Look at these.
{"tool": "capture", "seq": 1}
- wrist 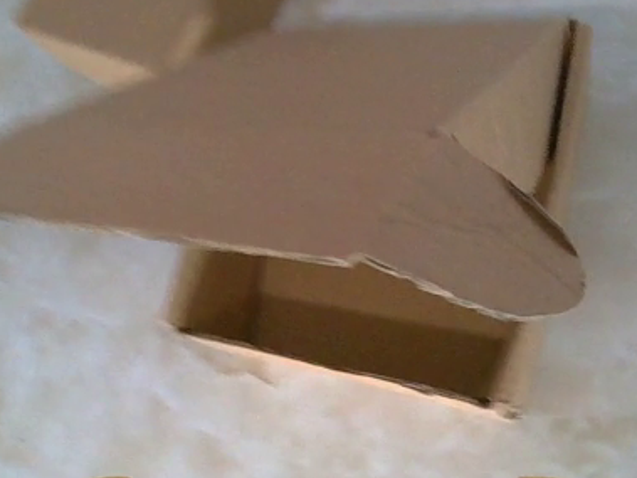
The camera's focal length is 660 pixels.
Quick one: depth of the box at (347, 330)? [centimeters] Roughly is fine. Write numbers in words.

thirty-one centimetres

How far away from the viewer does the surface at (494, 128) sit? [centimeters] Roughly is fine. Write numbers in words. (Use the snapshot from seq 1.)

eighteen centimetres

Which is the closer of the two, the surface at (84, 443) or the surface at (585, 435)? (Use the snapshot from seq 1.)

the surface at (585, 435)

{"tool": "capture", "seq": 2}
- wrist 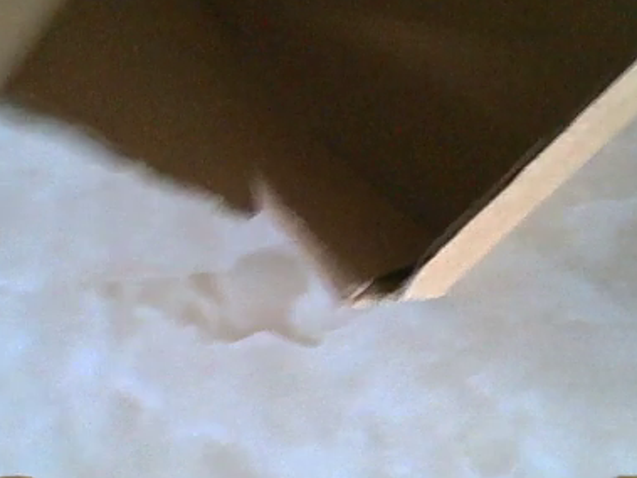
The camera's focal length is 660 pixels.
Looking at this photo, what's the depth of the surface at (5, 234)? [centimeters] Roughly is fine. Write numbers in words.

twenty-four centimetres

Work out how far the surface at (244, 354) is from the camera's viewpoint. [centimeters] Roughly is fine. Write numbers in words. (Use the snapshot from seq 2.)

nineteen centimetres

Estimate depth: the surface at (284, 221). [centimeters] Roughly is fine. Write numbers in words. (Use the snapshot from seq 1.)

twelve centimetres

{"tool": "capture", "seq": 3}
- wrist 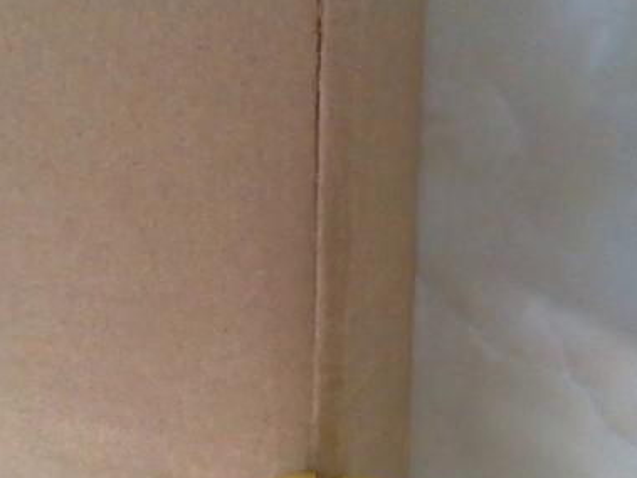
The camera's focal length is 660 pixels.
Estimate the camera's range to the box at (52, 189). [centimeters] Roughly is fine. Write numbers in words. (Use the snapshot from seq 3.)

ten centimetres

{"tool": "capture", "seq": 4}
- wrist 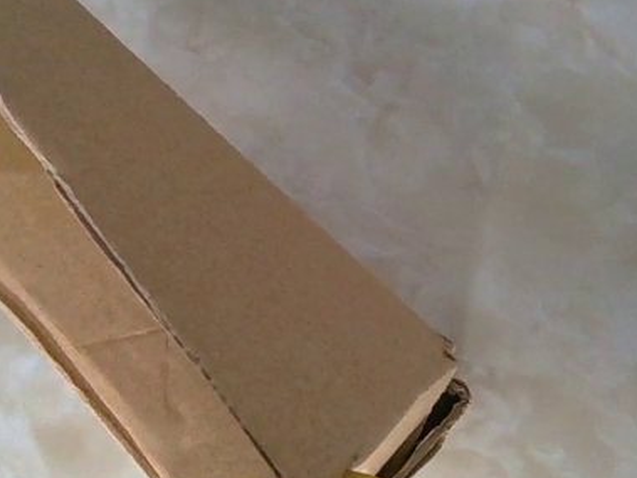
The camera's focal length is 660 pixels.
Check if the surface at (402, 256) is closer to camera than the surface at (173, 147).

no

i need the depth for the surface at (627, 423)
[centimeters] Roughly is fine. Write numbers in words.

twenty-four centimetres

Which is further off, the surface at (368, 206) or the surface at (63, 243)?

the surface at (368, 206)

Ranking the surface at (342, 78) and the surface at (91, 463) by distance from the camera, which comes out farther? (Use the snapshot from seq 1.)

the surface at (91, 463)

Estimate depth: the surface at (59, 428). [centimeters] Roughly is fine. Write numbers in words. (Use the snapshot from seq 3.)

eleven centimetres

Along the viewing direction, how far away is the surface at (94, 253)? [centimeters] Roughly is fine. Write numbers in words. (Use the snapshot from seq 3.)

ten centimetres

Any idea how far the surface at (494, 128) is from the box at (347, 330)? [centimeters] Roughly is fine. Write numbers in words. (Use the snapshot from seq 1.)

fifteen centimetres

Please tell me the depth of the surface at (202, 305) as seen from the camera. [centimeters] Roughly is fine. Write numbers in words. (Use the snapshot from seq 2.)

twenty centimetres

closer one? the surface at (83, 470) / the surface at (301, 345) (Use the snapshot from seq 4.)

the surface at (301, 345)

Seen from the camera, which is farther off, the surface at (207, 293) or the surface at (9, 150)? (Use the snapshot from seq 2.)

the surface at (9, 150)

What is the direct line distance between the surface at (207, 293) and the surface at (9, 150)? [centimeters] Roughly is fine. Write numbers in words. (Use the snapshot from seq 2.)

ten centimetres

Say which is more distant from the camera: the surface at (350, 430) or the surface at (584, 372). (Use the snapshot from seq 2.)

the surface at (350, 430)

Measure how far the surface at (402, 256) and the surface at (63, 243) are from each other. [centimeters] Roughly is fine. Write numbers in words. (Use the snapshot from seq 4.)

seventeen centimetres

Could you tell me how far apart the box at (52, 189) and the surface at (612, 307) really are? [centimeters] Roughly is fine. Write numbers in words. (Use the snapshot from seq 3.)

nine centimetres

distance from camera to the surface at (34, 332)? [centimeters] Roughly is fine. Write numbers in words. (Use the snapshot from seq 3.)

eleven centimetres

